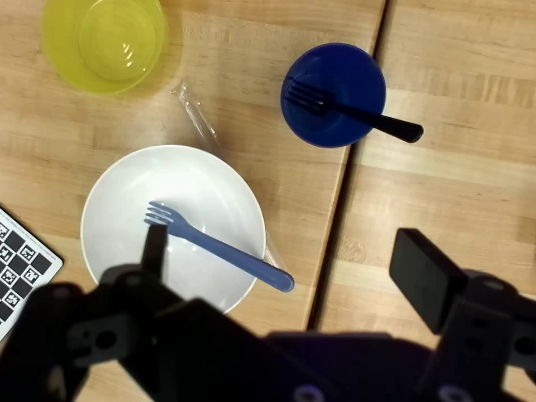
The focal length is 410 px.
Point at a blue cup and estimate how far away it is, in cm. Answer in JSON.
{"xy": [334, 67], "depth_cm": 37.4}
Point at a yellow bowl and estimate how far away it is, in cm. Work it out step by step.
Location: (104, 34)
Opposite edges: (44, 46), (161, 46)
Apparent span = 161 − 44 = 117 px
Physical span ≈ 11.3 cm
Distance from the camera = focal length × physical span ÷ apparent span = 410 × 11.3 ÷ 117 = 39.6 cm
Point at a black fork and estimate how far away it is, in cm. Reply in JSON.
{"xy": [307, 96], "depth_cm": 40.7}
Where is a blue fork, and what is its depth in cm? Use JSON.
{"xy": [161, 215], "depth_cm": 43.6}
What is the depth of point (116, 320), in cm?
11.2
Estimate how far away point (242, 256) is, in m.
0.382
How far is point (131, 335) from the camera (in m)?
0.116
